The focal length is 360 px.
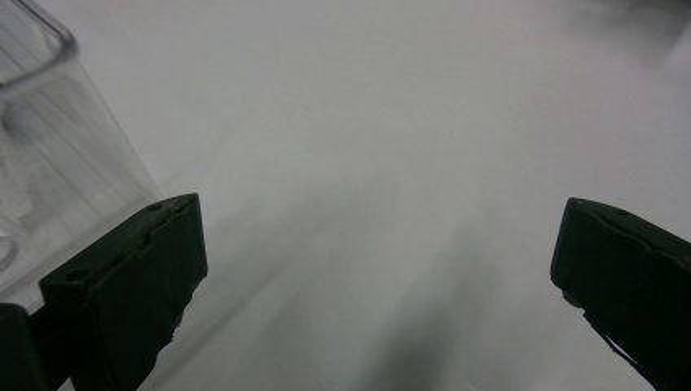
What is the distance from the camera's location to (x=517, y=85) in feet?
0.67

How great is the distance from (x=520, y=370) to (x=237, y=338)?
9.8 centimetres

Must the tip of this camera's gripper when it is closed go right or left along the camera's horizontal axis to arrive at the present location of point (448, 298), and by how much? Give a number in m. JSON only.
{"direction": "right", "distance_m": 0.029}

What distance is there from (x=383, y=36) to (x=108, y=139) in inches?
6.24

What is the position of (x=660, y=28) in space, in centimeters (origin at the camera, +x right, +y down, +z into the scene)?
(22.8, -12.1, 25.5)

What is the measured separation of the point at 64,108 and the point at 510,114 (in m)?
0.22

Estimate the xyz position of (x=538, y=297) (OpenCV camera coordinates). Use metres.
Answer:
(0.075, 0.039, 0.136)

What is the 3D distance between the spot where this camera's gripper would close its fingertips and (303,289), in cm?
3.9

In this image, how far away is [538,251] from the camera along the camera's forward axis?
147mm

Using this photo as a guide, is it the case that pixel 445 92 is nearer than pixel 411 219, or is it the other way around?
pixel 411 219

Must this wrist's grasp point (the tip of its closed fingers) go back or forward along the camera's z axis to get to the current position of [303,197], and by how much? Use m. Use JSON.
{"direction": "forward", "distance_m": 0.036}

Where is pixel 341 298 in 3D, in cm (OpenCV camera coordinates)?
(-0.2, 3.7, 12.8)

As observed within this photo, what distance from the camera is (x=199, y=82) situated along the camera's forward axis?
17.8cm

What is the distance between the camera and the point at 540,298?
0.14 meters

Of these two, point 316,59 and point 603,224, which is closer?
point 603,224

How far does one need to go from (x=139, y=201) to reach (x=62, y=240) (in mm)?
28

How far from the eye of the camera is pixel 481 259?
0.14 metres

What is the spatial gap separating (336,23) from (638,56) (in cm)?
20.2

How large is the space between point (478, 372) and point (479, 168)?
9.0 centimetres

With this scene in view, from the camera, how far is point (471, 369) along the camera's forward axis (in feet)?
0.39

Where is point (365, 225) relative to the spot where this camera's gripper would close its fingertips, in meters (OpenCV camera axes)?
(-0.001, 0.005, 0.032)

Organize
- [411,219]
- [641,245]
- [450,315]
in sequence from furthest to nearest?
[411,219]
[450,315]
[641,245]

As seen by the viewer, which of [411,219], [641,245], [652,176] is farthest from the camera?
[652,176]

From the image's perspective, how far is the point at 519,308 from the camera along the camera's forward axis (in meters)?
0.13

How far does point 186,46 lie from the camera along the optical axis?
19.1 centimetres

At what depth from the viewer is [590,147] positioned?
18.4 centimetres
